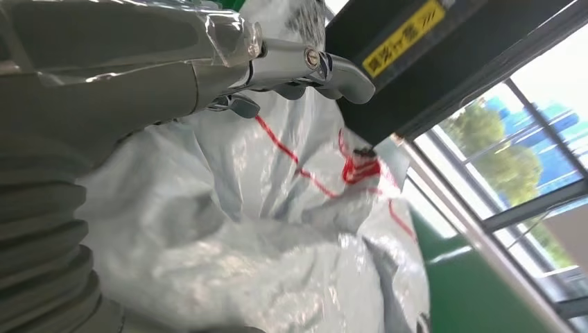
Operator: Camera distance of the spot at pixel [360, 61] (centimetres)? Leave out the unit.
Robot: 34.1
